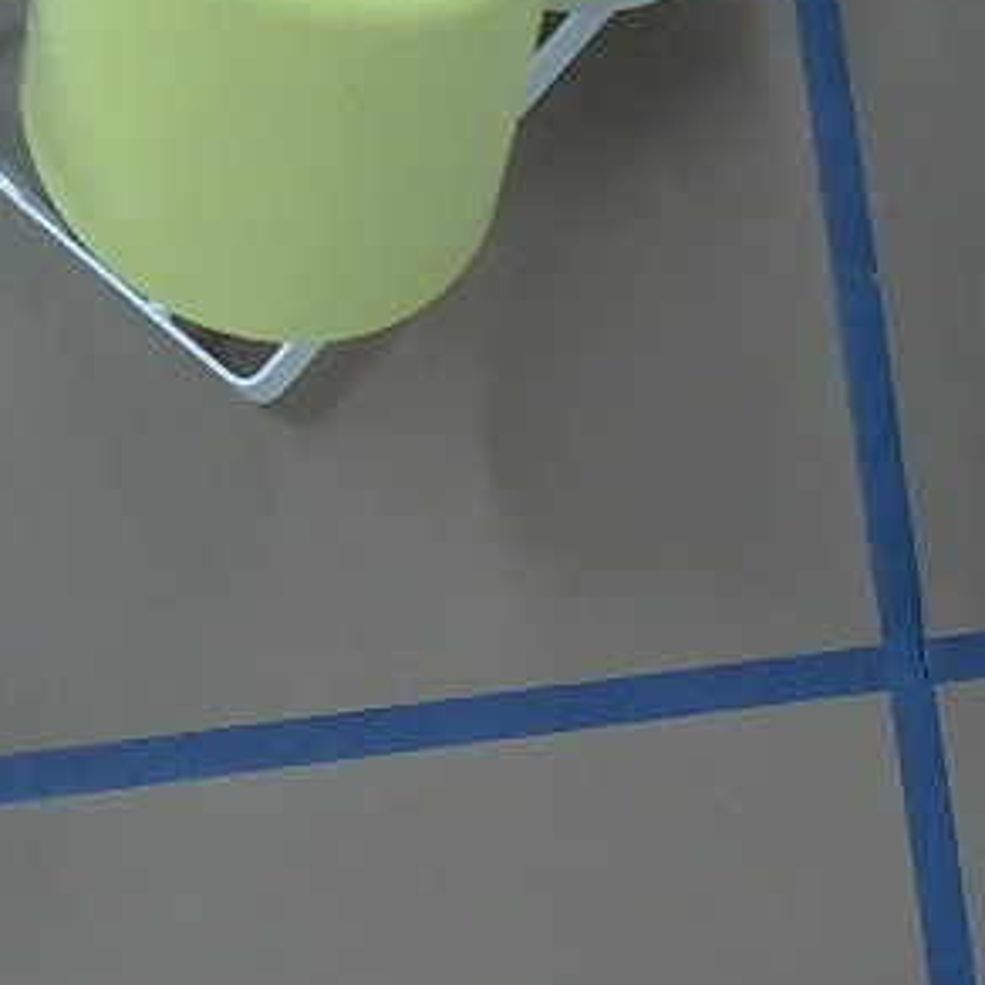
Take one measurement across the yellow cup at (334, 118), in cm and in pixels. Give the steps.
Actual size ≈ 7.5 cm
Opposite edges: (25, 118), (514, 118)
Size in the image = 514 - 25 = 489 px
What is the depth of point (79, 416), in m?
0.330
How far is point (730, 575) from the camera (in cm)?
33.3
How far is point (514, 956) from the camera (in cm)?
32.7
